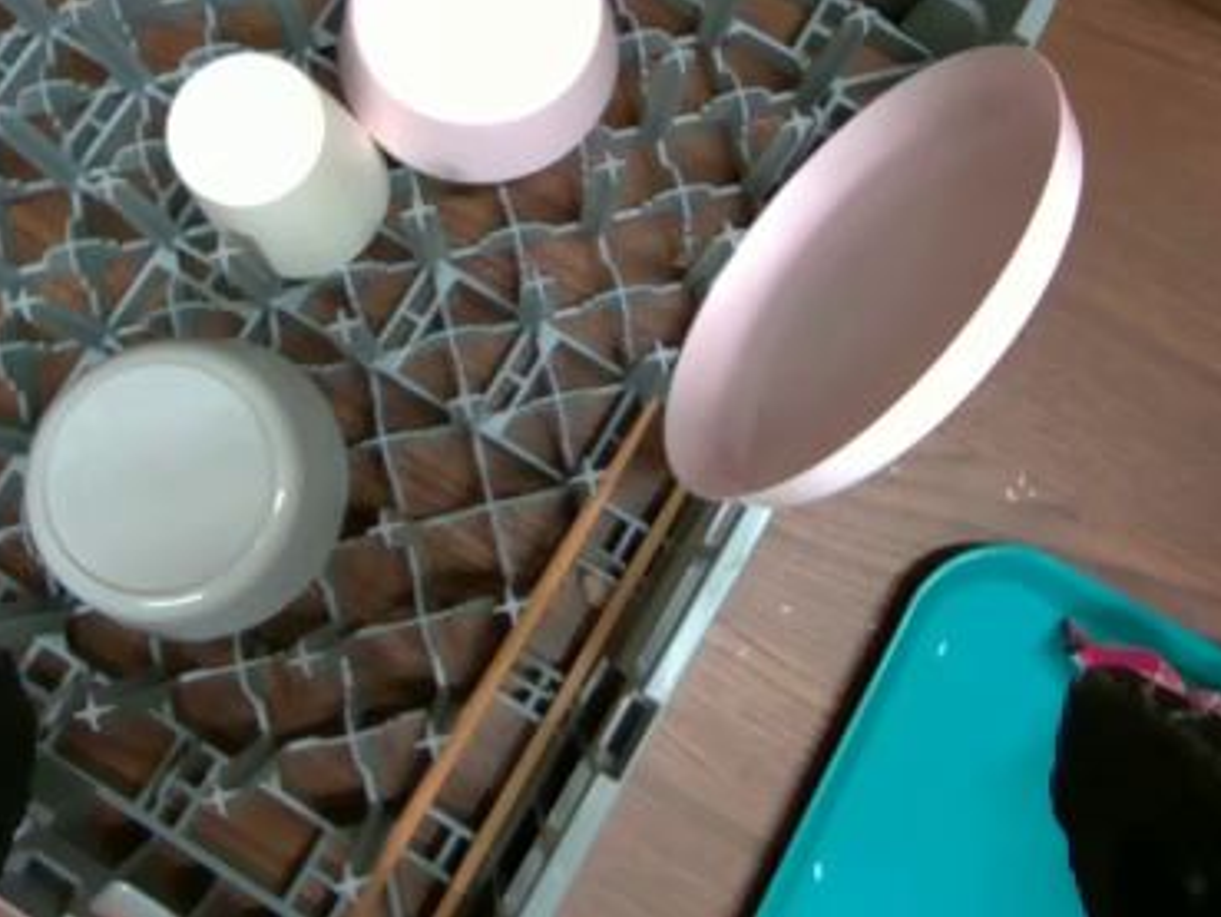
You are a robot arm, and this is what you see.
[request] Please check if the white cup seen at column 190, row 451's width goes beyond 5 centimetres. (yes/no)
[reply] yes
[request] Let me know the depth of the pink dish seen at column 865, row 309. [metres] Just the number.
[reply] 0.387
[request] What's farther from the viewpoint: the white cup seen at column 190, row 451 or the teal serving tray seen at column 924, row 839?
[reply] teal serving tray
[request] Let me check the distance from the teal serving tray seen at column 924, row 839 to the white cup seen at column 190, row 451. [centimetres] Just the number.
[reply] 34.1
